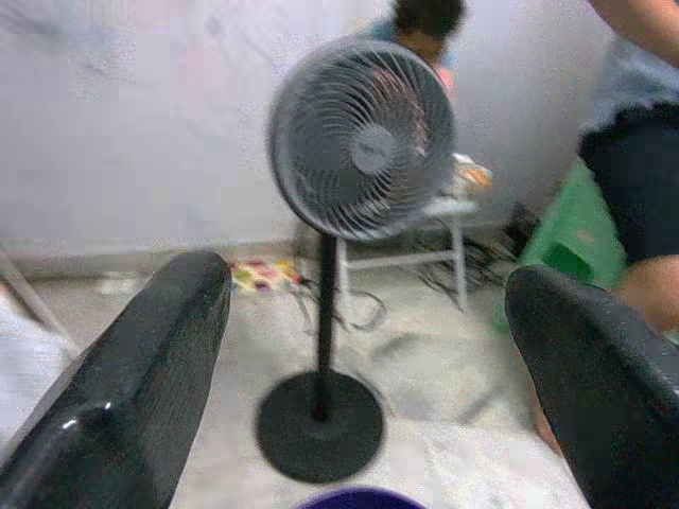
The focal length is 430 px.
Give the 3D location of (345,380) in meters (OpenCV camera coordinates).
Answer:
(0.005, 0.303, 1.052)

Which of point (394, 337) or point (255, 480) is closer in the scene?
point (255, 480)

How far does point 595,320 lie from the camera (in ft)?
0.235

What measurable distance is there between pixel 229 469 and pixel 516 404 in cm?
69.0

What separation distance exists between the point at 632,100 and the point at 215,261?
1.054 metres

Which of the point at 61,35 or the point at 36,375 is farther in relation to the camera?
the point at 61,35

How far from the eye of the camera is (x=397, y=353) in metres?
1.172

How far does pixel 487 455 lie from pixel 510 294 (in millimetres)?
983

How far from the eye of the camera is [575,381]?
0.076 m

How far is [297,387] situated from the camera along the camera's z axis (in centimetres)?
101.8

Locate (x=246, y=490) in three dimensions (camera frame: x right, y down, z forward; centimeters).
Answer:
(-18.7, 45.5, 83.4)

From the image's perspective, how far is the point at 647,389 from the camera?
0.059m

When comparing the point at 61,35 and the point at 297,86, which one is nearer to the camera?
the point at 297,86

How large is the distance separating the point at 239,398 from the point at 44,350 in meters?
0.807

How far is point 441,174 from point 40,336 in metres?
0.502

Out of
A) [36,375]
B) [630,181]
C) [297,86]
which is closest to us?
[36,375]

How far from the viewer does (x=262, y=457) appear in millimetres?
888

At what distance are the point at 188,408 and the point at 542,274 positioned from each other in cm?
7.4

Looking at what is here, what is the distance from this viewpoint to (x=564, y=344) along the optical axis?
0.259ft

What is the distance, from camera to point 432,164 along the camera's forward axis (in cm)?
59.8

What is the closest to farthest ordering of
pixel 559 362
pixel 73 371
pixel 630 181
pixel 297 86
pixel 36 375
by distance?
1. pixel 73 371
2. pixel 559 362
3. pixel 36 375
4. pixel 297 86
5. pixel 630 181

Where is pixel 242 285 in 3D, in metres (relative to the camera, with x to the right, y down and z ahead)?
(-0.313, 0.094, 1.344)

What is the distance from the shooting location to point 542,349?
0.087m
